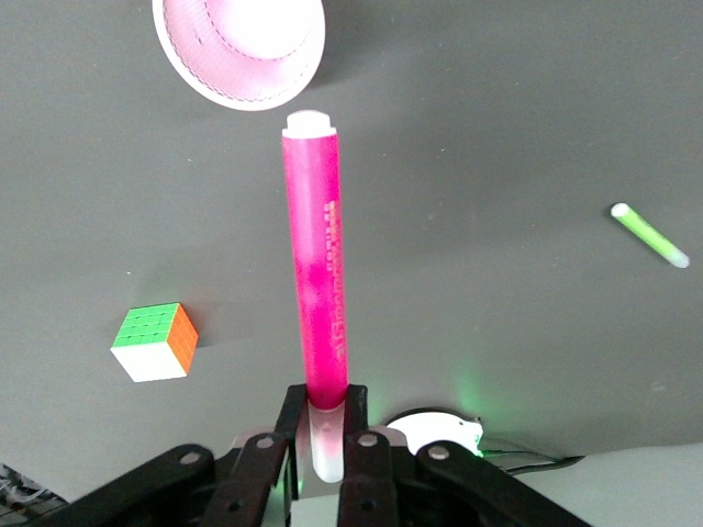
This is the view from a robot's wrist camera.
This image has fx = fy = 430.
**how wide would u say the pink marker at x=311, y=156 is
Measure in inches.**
0.6 in

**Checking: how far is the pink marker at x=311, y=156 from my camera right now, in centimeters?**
11.5 cm

